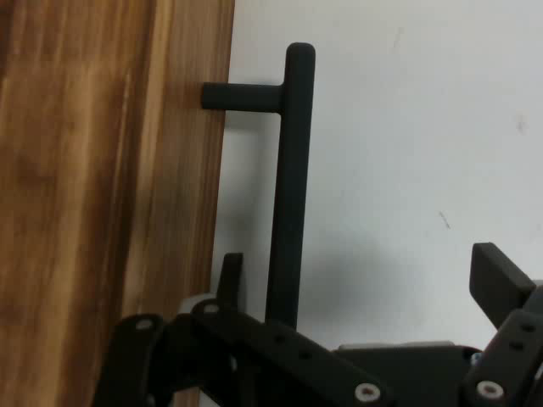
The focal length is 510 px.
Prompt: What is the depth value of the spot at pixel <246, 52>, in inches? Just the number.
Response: 12.5

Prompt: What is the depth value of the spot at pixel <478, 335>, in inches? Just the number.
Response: 11.0

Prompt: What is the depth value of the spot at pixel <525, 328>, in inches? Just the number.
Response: 4.5

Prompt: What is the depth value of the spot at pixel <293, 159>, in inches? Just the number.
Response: 9.4

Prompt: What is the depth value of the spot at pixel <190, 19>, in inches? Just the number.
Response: 8.7

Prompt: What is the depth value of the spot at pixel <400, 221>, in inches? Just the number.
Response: 11.6

